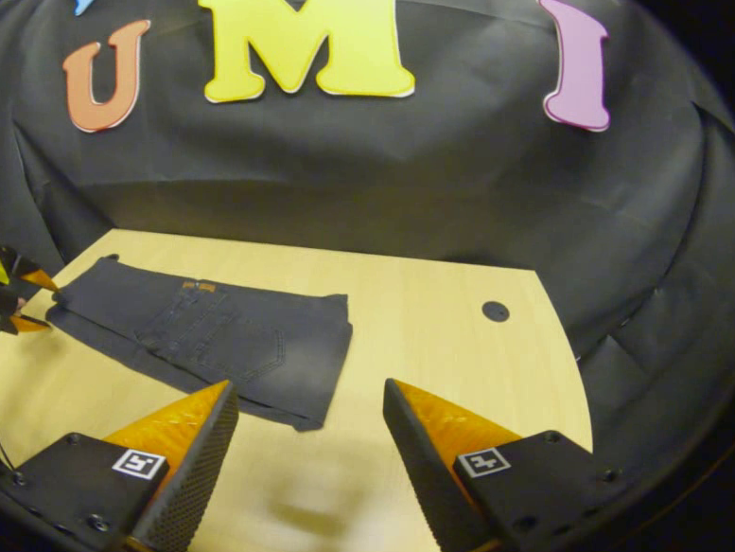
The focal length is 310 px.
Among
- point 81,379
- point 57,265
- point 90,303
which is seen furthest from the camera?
point 57,265

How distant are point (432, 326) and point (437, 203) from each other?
0.791 ft

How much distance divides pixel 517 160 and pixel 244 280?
55.9 cm

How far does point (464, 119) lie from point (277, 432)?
0.57 metres

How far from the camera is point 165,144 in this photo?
1.542 ft

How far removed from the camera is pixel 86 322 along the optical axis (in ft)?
1.23

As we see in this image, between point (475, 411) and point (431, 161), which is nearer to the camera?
point (475, 411)

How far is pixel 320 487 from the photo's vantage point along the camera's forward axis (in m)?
0.26

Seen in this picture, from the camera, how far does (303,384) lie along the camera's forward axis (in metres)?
0.35

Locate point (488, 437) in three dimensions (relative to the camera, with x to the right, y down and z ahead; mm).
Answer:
(49, 68, 93)

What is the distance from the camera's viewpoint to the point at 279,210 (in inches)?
22.43

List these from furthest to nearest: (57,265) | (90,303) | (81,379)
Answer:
(57,265) → (90,303) → (81,379)

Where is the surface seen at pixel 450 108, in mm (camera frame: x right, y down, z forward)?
(144, -290, 398)

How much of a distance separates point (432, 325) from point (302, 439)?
0.916 feet

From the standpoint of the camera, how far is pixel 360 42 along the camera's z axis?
33.6 cm

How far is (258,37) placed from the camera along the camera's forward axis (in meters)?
0.33

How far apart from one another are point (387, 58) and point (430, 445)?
512mm

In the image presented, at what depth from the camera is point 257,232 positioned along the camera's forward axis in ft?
2.04

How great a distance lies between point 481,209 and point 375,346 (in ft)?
1.08

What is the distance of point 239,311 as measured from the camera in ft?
1.39

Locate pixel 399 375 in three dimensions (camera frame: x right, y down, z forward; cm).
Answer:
(4.9, 15.6, 40.2)

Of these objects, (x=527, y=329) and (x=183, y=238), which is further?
(x=183, y=238)
